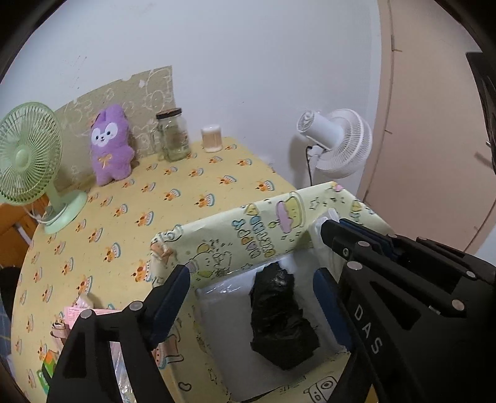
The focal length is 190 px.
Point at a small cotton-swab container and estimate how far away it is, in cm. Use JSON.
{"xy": [211, 138], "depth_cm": 48.4}
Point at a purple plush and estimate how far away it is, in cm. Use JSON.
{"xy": [110, 144], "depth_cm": 37.3}
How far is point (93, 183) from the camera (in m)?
0.431
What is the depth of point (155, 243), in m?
0.134
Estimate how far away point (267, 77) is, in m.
0.539
